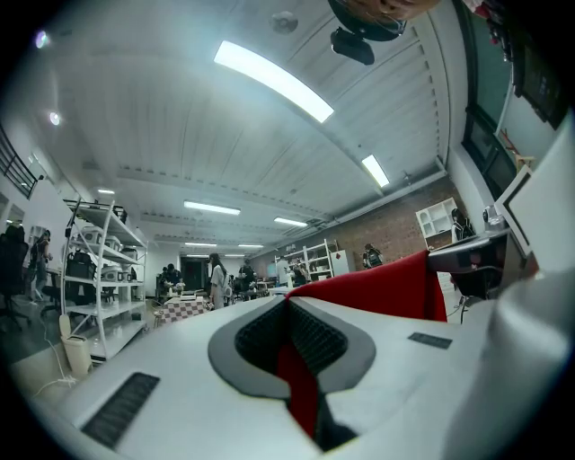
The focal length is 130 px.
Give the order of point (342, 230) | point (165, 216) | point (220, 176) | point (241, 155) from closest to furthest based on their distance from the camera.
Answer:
point (241, 155), point (220, 176), point (165, 216), point (342, 230)

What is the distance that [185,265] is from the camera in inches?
224.16

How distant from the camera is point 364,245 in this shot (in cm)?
387.9

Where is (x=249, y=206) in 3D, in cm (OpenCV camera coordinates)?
(-98.3, -60.1, 353.2)

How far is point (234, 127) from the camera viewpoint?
59.16 inches

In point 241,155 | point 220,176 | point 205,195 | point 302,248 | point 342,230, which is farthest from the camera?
point 302,248

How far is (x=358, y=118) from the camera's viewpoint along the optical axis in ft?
4.971

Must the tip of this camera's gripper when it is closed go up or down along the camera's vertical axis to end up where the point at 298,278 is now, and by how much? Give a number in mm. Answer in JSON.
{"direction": "down", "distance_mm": 1189}

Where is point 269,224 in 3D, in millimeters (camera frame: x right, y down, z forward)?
(-629, -165, 4966)

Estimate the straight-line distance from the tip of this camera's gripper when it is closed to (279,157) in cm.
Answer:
242.8

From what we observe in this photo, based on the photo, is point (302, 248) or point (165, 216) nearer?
point (165, 216)

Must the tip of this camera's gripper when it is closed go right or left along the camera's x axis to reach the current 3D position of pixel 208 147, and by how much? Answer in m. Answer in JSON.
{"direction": "left", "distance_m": 1.170}

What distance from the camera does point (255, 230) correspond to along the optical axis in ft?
16.289

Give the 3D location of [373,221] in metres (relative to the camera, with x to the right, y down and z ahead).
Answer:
(2.662, -0.219, 3.738)

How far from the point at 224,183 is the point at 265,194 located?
0.988 m

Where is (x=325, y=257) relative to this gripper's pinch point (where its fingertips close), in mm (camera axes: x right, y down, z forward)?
(1294, 897, 4217)

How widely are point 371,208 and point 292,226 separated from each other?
291.5cm

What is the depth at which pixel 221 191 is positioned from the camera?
8.466 feet

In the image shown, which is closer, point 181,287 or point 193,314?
point 193,314

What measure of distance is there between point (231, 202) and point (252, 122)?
210.4 cm

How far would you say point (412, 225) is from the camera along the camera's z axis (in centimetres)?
287.1

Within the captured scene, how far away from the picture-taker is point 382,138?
6.028ft

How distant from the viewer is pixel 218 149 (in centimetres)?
178.5

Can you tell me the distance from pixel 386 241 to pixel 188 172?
16.542 feet

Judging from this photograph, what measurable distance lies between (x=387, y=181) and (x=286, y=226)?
3.774m

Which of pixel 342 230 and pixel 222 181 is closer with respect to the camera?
pixel 222 181

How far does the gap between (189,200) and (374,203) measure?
180.03 inches
